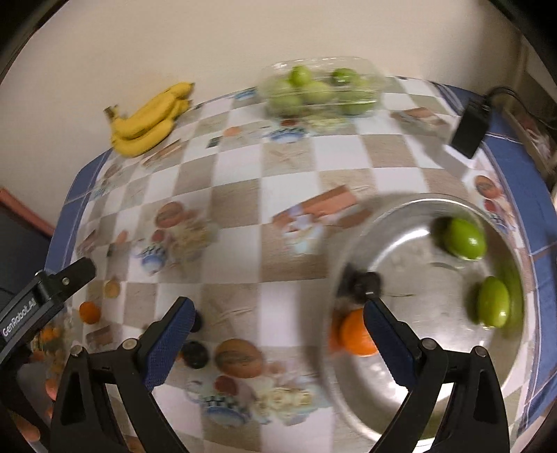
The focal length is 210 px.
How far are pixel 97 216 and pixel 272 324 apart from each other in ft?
1.335

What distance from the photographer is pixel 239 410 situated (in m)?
0.157

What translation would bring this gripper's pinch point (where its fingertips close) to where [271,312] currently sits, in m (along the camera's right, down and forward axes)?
(-0.007, 0.031, 0.063)

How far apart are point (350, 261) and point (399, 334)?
0.097m

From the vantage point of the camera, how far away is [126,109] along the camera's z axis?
34.8 centimetres

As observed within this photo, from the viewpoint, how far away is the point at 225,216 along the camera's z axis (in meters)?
0.241

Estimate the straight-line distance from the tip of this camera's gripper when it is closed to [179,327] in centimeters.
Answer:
6.4

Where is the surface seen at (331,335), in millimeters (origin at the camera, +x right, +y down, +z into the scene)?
(41, 72, 148)

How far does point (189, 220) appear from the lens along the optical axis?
252 millimetres

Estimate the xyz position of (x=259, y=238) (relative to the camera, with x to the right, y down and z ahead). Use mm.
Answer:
(-19, -1, 222)

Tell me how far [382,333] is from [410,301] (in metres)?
0.112

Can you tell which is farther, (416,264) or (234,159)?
(234,159)

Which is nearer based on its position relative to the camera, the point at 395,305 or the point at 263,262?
the point at 395,305

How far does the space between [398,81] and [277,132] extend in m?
0.288

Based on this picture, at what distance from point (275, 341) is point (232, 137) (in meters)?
0.282

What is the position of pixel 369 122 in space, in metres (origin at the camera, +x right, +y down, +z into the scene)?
(0.132, -0.168, 0.253)

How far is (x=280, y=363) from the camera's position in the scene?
171mm

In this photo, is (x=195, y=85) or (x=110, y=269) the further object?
(x=195, y=85)

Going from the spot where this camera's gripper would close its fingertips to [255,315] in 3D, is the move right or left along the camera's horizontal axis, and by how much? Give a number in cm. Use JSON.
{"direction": "left", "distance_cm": 2.3}

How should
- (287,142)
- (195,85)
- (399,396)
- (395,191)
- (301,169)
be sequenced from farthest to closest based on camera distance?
(195,85) → (287,142) → (301,169) → (395,191) → (399,396)

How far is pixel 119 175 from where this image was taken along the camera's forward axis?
351 mm

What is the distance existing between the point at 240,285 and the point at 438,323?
0.202m

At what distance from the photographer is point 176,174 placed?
29.2cm

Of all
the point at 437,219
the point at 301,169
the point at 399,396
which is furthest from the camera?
the point at 301,169

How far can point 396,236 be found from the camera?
0.601ft

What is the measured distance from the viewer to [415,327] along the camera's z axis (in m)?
0.155

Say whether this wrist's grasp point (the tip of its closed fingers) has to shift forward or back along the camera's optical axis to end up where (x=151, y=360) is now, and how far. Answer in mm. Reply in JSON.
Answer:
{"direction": "back", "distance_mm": 69}
